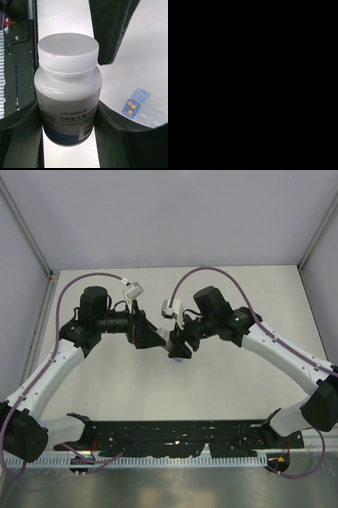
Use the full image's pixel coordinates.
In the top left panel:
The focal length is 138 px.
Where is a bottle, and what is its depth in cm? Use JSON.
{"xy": [68, 87], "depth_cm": 8.4}
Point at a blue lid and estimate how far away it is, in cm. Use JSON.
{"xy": [141, 95], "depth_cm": 27.7}
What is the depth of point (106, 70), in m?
0.34
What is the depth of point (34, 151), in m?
0.11
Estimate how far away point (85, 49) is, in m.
0.08
